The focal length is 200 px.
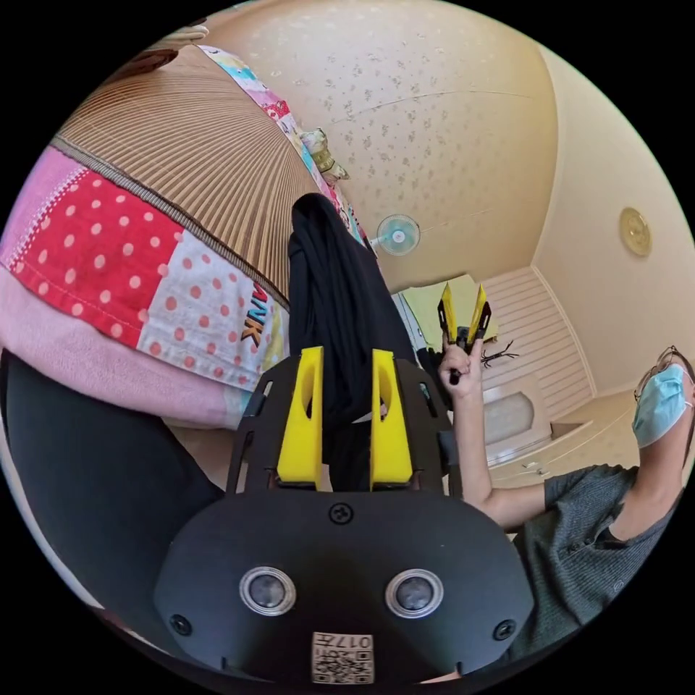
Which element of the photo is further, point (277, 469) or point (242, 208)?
point (242, 208)

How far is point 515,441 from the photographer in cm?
211.6

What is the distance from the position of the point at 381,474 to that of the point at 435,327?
2.693 meters

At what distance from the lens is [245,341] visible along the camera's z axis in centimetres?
19.2

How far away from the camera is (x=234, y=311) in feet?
0.572

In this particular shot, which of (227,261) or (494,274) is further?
(494,274)

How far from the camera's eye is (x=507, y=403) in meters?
2.290

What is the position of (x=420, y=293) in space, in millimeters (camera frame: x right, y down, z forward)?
(994, -856, 2714)

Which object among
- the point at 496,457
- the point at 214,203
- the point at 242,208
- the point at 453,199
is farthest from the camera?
the point at 496,457

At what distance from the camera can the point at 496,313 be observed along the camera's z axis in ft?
8.638

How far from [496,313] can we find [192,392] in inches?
138.34

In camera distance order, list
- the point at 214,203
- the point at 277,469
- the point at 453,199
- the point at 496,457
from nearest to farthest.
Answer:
the point at 277,469
the point at 214,203
the point at 453,199
the point at 496,457

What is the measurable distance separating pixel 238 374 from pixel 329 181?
163.3 centimetres

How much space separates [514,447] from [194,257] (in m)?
3.386

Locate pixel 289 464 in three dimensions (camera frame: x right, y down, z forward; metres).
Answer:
(-0.021, 0.039, 0.064)

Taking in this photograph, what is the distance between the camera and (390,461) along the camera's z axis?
6.6 centimetres

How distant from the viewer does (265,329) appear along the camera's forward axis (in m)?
0.216

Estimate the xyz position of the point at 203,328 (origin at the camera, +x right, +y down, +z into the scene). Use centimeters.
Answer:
(-12.3, -2.2, 14.6)

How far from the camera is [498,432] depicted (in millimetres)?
2248

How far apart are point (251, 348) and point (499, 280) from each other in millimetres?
3823

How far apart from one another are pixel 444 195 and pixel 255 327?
2.342 m

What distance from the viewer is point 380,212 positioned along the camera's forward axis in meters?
1.741

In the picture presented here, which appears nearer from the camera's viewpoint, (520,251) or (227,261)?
(227,261)
